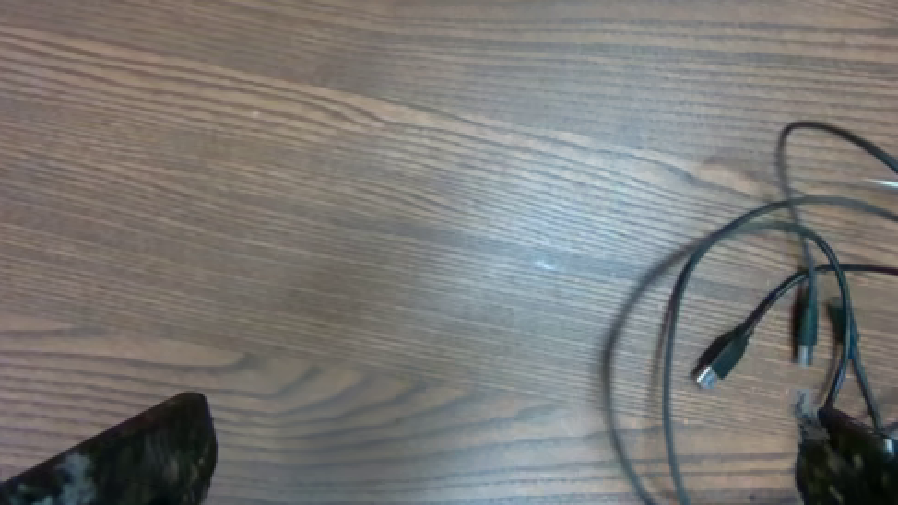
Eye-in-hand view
Q1. do i go right to grab the small plug connector @ (721,356)? True or false?
A1. true

Q2. Along the approach axis only, how far from the fingertips to the small plug connector @ (721,356) in inches? Leave out the unit.
A2. 8.9

